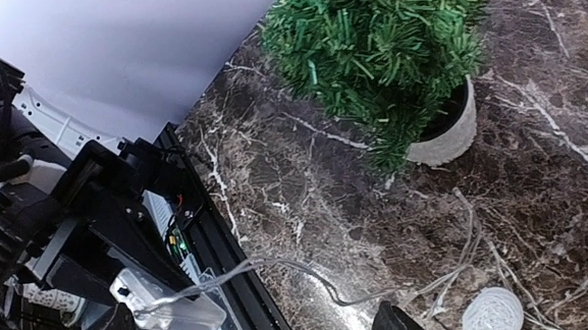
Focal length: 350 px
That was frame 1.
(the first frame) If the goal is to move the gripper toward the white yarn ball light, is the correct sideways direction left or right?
right

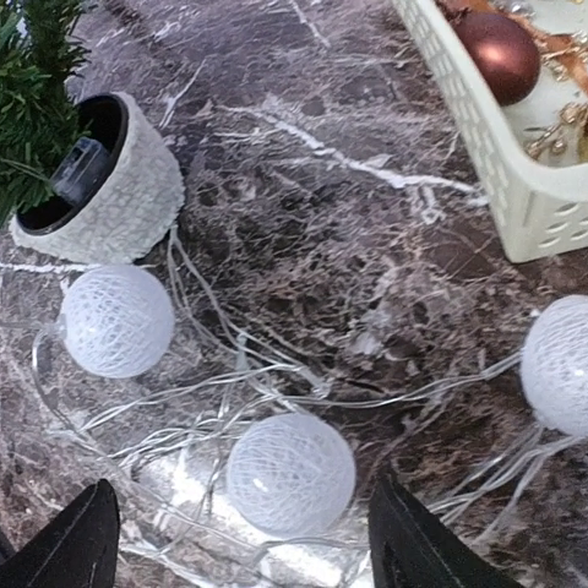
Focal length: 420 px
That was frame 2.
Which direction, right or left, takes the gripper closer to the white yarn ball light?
left

